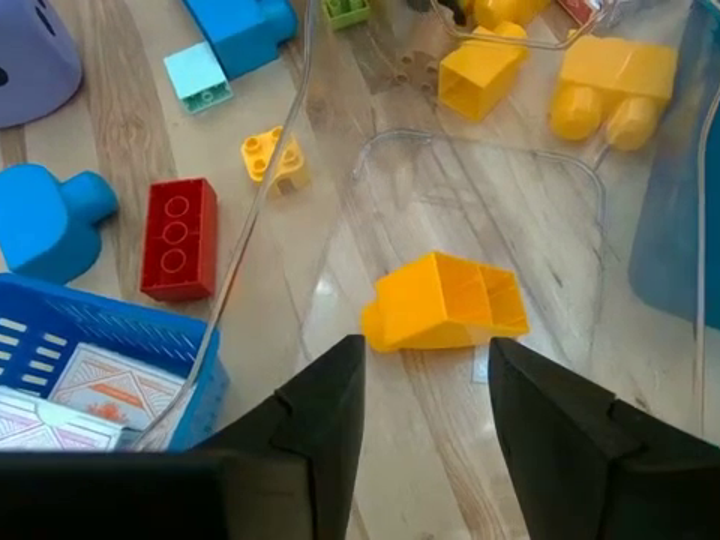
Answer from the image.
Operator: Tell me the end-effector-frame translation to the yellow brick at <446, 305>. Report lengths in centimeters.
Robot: right: 1.5, down: 2.6 and forward: 8.6
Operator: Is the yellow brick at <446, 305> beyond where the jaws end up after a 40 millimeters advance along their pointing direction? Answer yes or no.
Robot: Yes.
